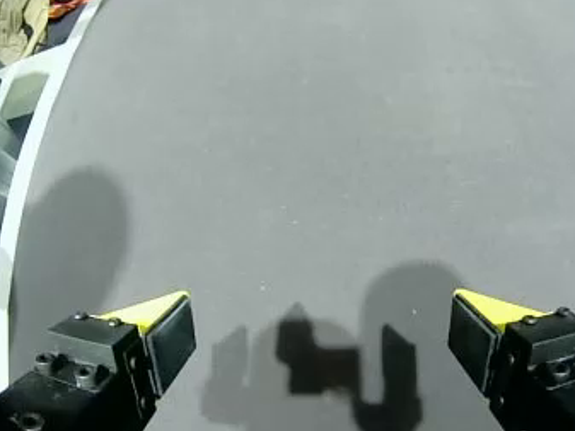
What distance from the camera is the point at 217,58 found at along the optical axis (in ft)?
1.025

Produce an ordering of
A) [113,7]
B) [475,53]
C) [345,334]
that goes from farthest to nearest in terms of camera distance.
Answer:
[113,7], [475,53], [345,334]

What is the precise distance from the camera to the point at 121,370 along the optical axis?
0.071 m

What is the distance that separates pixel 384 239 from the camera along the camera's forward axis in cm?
23.4

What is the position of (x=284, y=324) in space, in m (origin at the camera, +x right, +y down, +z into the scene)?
(-0.003, 0.071, 0.227)

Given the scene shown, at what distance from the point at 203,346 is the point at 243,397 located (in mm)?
43

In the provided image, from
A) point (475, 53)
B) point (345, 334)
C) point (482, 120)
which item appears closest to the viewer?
point (345, 334)

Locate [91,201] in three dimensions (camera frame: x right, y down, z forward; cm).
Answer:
(-17.2, -0.7, 28.5)

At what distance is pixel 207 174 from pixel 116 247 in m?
0.095

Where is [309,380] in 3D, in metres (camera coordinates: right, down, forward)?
(0.012, 0.105, 0.212)

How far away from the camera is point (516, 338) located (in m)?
0.067

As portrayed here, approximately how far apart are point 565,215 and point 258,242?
228 mm

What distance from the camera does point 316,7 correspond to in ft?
1.036

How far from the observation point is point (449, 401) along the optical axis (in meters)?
0.192

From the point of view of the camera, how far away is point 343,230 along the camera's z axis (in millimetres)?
241

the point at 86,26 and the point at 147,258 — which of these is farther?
the point at 86,26

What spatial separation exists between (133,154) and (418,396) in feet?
0.941

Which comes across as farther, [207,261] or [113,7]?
[113,7]

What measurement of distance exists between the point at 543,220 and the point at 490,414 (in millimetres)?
143

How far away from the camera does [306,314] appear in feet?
0.744

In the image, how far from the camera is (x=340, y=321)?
0.222m

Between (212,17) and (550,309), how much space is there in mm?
406

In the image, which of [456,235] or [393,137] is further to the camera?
[393,137]
